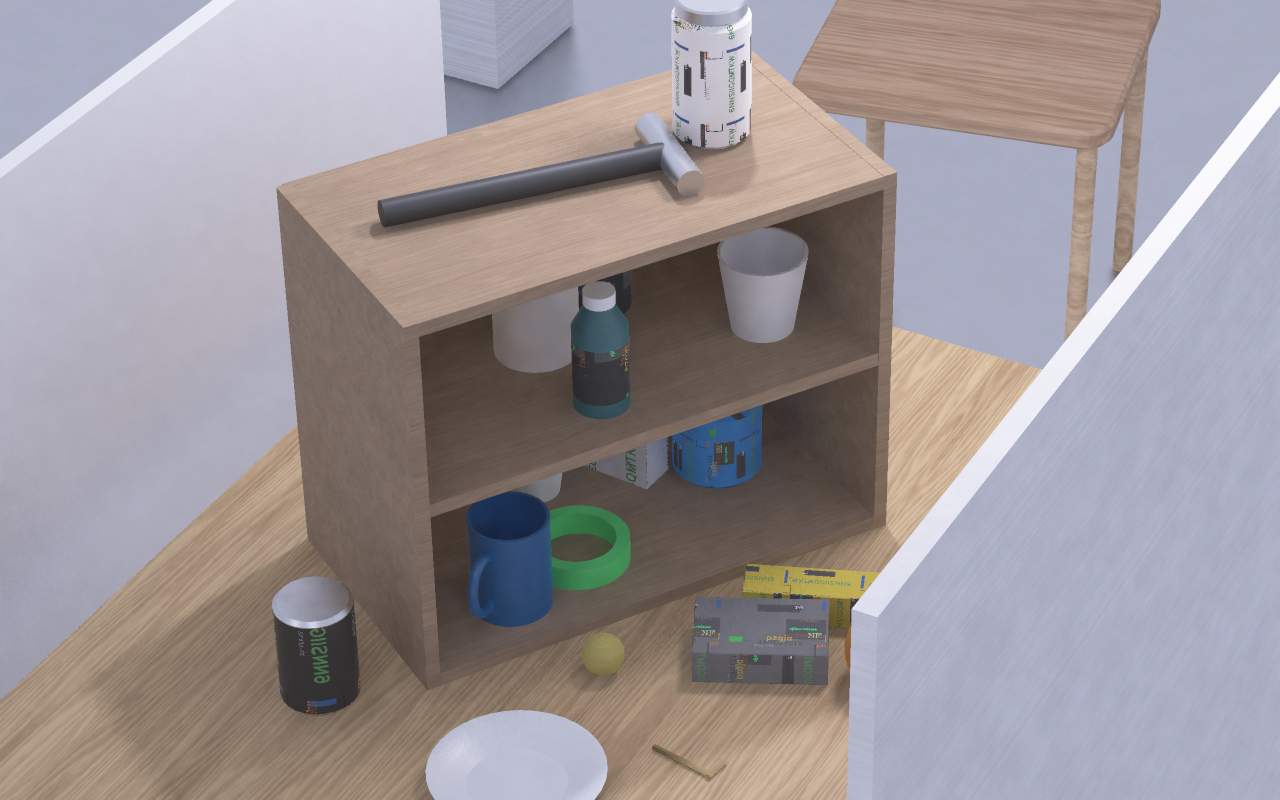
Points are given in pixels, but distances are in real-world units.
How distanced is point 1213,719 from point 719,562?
0.506 metres

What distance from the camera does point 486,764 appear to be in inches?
122.46

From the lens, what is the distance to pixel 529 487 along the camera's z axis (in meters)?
3.396

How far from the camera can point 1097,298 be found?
16.631 feet

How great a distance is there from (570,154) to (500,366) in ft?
0.708

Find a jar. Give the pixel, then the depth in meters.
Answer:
(711, 72), 3.147 meters

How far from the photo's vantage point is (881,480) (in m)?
3.361

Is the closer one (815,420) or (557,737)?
(557,737)

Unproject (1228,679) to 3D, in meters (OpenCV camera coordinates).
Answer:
(0.573, 0.272, 3.378)

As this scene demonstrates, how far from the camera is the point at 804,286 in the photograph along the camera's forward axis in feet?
11.040

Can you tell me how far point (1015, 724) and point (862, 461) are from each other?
62.6 centimetres

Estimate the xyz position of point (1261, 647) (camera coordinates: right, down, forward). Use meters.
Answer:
(0.621, 0.247, 3.465)

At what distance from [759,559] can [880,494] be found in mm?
139

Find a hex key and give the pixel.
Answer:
(689, 763)

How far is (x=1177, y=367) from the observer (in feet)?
9.569

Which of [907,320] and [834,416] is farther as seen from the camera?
[907,320]

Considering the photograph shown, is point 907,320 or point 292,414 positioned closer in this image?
point 292,414

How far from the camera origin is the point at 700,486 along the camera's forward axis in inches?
134.99

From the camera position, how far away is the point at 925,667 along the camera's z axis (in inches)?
100.00
